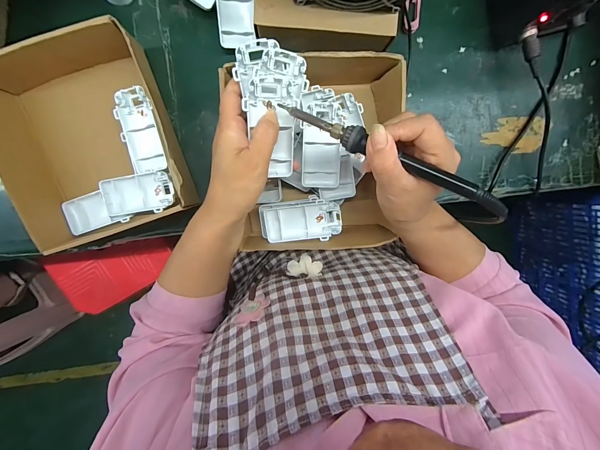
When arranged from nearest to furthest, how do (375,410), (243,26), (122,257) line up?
(375,410), (243,26), (122,257)

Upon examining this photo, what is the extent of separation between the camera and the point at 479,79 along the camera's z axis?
0.394 metres

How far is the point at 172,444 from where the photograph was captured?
0.669 ft

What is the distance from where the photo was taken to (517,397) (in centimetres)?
20.8

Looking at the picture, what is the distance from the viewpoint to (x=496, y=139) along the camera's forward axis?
0.401 metres

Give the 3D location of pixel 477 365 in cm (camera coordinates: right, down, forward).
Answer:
(14.4, 11.4, 23.3)

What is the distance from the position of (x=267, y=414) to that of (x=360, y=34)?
39.6 cm

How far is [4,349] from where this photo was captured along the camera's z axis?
898 mm

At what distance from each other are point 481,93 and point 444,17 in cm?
11.1

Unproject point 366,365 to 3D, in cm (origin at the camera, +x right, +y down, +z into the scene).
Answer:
(5.3, 11.2, 22.7)

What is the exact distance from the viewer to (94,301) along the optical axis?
0.676 metres

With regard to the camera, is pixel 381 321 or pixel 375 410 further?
pixel 381 321

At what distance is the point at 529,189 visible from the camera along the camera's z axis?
0.416 m

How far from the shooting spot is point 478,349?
241mm

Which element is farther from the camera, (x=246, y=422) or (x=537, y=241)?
(x=537, y=241)

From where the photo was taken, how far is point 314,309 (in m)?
0.282

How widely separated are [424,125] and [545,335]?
23.8cm

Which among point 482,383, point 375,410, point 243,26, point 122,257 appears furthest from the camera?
point 122,257

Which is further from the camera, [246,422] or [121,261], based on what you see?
[121,261]

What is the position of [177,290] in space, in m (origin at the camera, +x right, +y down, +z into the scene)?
(-0.136, 0.073, 0.319)

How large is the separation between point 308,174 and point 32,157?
13.30 inches

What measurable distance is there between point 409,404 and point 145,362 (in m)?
0.264

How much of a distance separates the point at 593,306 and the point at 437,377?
3.478 feet
